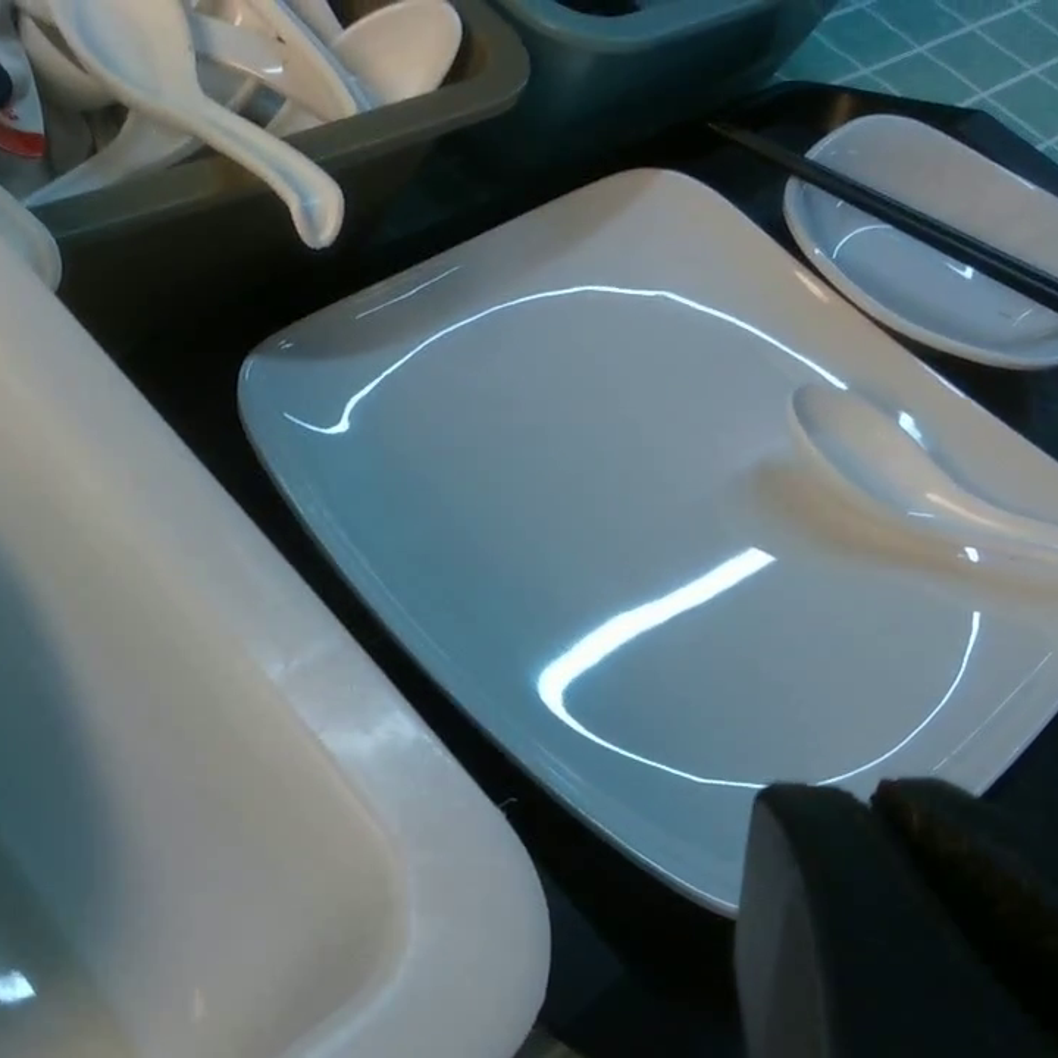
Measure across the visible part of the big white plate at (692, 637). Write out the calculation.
Real size ≈ 24.7 cm
Opposite edges: (373, 288), (994, 777)
Apparent size = sqrt((994 - 373)^2 + (777 - 288)^2) = 790 px
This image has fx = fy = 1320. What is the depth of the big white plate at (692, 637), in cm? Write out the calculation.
Depth = focal length * real size / apparent size = 1320 * 24.7 / 790 = 41.3 cm
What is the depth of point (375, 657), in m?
0.376
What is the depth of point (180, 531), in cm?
22.7
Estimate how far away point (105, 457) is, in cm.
23.3
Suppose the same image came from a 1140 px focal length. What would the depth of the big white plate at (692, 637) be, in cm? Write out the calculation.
Depth = focal length * real size / apparent size = 1140 * 24.7 / 790 = 35.6 cm
